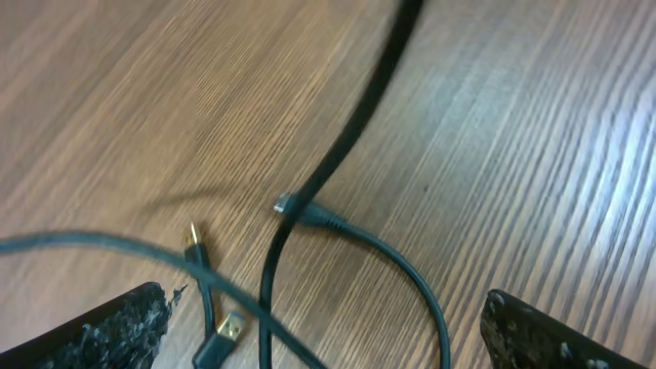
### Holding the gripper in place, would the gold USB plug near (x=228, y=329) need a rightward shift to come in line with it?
Yes.

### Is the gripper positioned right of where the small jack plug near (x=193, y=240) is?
Yes.

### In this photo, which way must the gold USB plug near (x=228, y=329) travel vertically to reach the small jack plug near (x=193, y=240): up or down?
Up.

